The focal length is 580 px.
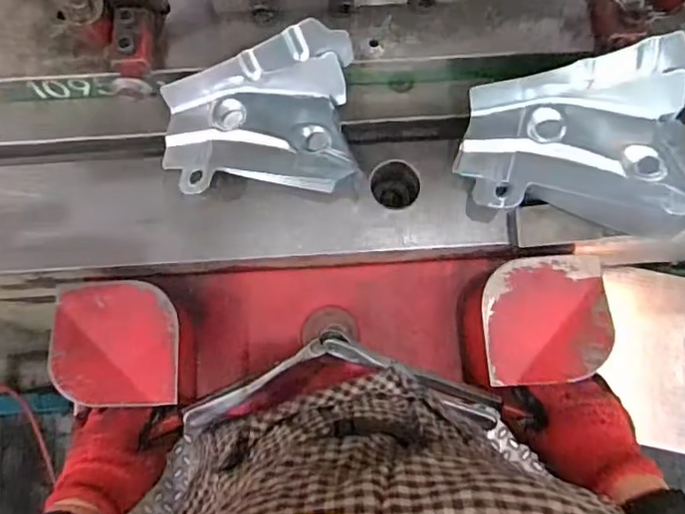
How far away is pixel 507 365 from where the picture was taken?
534 mm

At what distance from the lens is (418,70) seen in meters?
0.59

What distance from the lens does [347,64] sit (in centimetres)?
56.4

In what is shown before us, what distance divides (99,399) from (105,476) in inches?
2.57

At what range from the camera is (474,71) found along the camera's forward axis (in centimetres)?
58.6

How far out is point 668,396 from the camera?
0.79m

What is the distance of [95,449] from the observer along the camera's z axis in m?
0.49

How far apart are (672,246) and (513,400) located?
387 mm

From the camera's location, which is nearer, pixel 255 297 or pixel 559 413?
pixel 559 413

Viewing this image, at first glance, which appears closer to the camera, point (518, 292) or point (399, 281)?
point (518, 292)

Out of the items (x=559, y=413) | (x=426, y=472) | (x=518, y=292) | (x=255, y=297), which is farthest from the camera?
(x=255, y=297)

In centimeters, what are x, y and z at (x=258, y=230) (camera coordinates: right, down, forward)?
(-8.6, -2.7, 58.1)

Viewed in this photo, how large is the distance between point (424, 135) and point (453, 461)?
42.1 cm

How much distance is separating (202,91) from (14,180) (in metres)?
0.22

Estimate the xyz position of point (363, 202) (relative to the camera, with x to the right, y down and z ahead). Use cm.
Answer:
(2.2, -5.6, 59.2)

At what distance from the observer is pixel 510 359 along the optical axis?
53.6cm

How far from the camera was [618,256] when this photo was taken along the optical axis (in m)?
0.78

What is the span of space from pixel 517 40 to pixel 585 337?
0.974 ft

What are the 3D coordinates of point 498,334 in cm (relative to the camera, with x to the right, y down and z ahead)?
(14.5, 7.2, 54.3)

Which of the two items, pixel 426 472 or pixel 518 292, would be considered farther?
pixel 518 292

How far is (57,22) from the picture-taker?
56.8cm

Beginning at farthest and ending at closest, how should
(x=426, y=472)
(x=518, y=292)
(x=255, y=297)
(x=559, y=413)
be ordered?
(x=255, y=297) → (x=518, y=292) → (x=559, y=413) → (x=426, y=472)

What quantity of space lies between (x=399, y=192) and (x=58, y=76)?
373 mm
